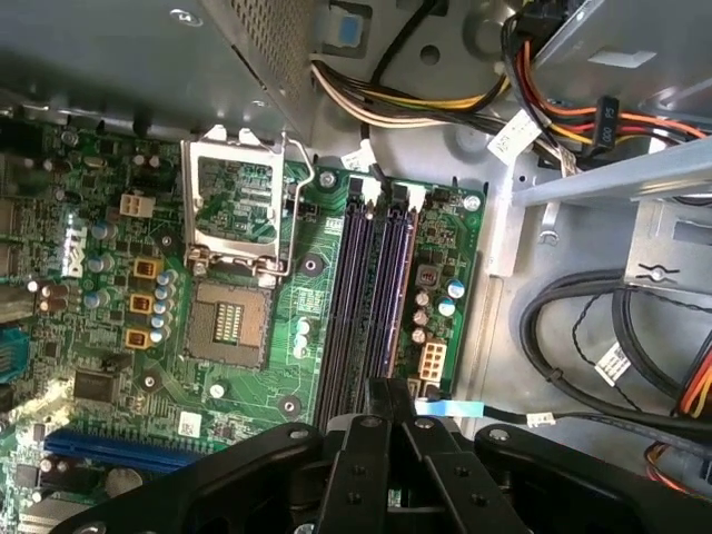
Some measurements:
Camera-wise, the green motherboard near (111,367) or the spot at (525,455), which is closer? Of the green motherboard near (111,367) and the spot at (525,455), the camera is closer to the spot at (525,455).
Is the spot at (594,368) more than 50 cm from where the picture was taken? no
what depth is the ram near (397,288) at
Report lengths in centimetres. From the viewpoint of this photo, the ram near (397,288) is 21.3 cm away.
